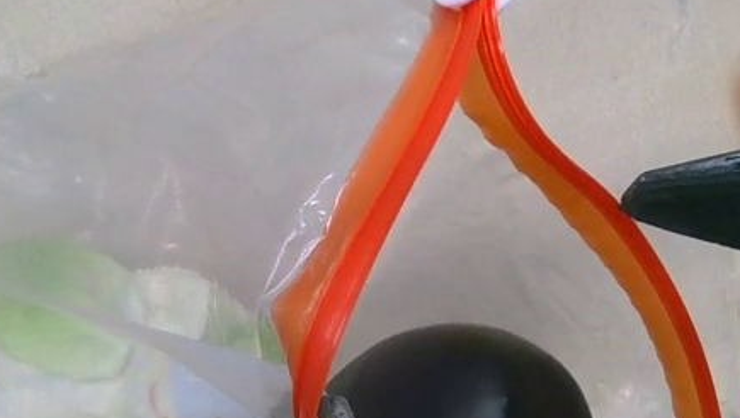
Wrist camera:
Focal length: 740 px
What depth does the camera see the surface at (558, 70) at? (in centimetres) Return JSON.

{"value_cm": 39.1}

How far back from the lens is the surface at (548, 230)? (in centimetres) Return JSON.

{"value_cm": 37.6}

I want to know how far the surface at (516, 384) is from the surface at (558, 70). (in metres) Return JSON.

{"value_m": 0.233}

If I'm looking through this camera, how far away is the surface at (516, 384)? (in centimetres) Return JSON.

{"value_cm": 20.0}

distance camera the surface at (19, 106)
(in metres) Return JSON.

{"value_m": 0.332}

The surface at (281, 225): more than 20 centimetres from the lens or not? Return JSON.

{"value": true}

